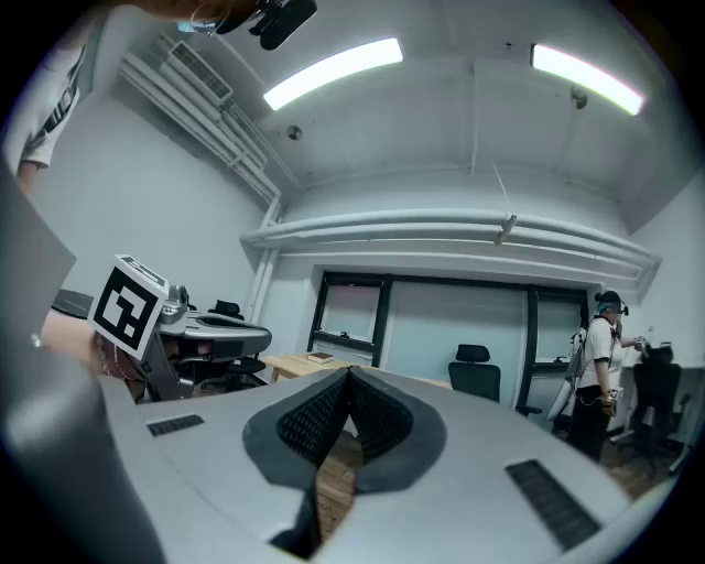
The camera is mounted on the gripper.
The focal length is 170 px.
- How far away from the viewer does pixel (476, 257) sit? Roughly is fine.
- about 135 cm
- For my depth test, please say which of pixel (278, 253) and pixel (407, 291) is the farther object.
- pixel (278, 253)
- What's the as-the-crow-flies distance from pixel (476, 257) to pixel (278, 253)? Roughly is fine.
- about 253 cm
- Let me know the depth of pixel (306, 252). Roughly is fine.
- about 217 cm
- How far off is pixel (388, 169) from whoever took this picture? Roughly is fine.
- about 184 cm
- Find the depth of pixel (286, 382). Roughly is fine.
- about 8 cm
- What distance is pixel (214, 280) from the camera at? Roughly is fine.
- about 178 cm
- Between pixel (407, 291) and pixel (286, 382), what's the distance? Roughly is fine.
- about 189 cm
